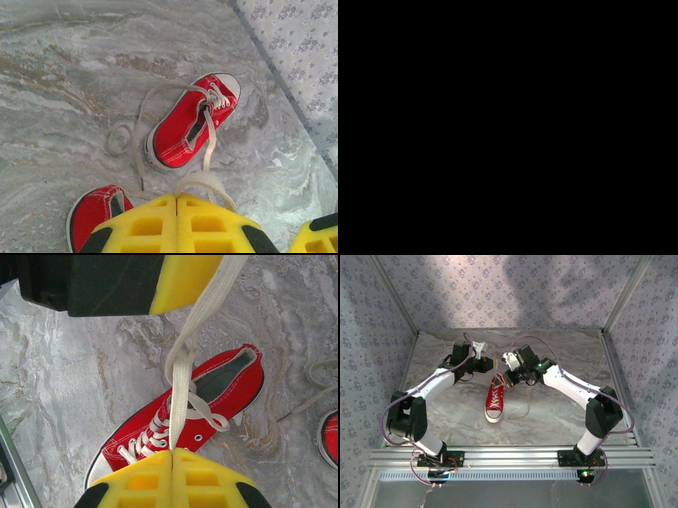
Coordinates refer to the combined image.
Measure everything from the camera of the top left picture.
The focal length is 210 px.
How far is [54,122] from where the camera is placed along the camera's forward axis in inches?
9.32

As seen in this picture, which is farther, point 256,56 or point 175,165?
point 256,56

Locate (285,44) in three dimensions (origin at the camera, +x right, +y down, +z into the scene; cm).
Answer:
(35.9, -25.9, 64.3)

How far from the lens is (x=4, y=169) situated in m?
0.197

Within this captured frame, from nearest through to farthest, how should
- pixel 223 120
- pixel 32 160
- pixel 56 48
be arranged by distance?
1. pixel 32 160
2. pixel 56 48
3. pixel 223 120

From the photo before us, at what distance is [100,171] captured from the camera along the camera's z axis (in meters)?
0.245

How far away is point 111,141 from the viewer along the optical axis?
26.7cm

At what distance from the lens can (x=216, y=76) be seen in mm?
386

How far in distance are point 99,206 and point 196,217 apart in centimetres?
13.1

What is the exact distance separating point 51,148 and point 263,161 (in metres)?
0.387

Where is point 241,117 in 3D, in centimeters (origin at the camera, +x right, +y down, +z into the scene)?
(15.2, -2.1, 44.8)

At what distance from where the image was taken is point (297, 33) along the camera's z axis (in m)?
0.612

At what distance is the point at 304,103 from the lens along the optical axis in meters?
0.660

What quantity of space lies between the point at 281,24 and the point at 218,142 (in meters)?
0.500

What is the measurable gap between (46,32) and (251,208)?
0.417 metres

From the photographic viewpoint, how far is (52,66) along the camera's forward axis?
259mm

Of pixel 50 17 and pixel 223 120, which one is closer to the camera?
pixel 50 17
